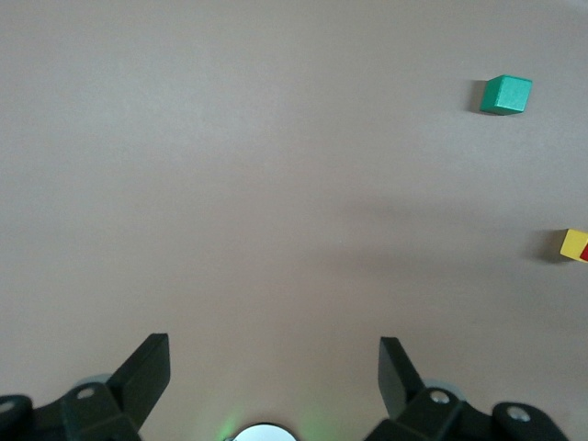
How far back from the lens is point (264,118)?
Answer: 61.8 centimeters
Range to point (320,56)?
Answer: 59.7 centimeters
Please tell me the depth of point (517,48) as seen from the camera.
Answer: 59.2 centimeters
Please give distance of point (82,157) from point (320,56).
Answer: 45.5 centimeters
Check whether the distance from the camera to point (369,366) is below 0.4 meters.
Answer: Nope
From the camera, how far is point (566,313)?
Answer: 68.1 centimeters
